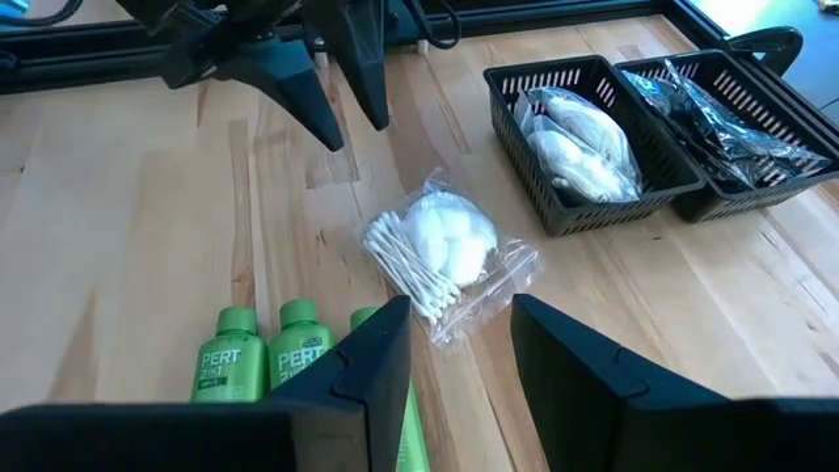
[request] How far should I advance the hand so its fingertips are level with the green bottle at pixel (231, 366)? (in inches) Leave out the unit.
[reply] 3.9
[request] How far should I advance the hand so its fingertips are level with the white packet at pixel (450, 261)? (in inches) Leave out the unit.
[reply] 6.7
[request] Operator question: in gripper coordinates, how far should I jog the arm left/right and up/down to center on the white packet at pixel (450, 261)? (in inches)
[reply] right: 0.1 and down: 2.4
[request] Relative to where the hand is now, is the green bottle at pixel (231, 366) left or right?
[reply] left
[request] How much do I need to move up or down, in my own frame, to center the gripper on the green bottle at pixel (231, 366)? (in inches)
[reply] down: 3.7
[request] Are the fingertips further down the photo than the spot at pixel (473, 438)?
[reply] no
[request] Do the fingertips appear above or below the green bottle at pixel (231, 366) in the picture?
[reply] above
